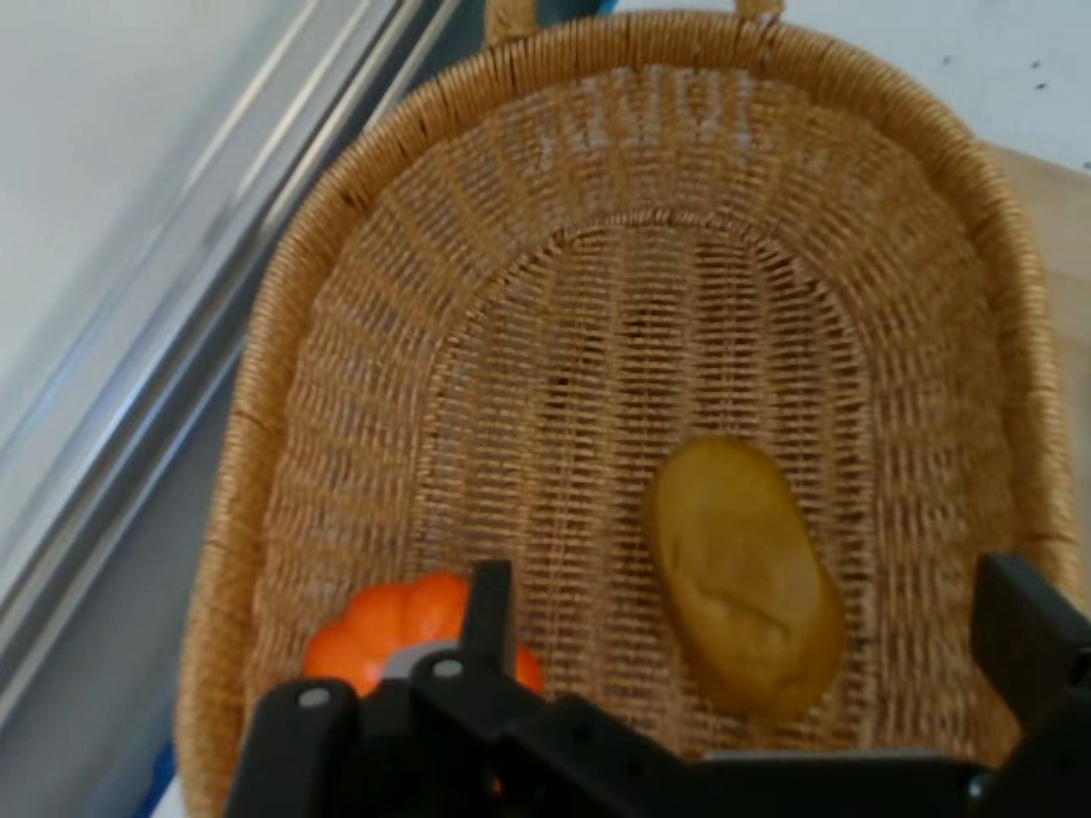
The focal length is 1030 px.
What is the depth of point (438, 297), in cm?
43.0
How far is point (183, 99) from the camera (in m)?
0.54
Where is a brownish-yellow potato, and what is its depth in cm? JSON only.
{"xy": [740, 573], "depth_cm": 32.5}
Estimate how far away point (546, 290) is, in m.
0.43
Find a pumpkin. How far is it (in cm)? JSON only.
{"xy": [386, 634], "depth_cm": 33.6}
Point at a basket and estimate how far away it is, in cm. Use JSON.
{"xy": [305, 375], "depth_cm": 39.3}
